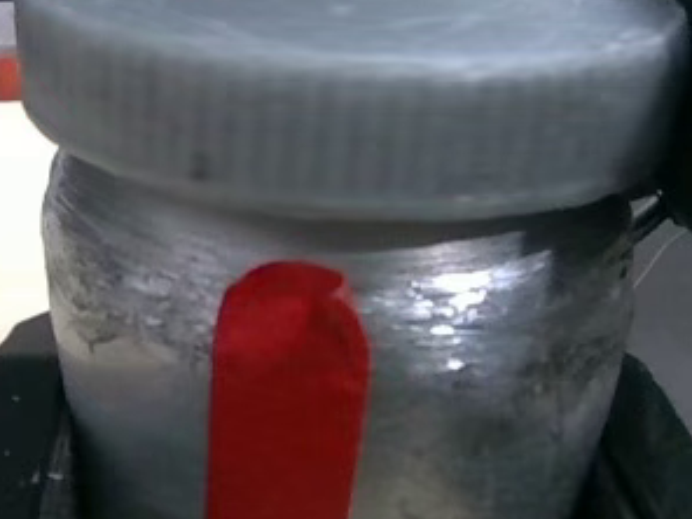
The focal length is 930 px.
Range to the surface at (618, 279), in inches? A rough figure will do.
3 in

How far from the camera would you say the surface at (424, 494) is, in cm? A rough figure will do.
6 cm

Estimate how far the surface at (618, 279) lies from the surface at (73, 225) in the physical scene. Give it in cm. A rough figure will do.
4 cm

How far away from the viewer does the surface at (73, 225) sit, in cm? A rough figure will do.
6 cm

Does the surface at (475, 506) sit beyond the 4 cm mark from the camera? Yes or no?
yes

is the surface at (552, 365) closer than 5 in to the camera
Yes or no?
yes

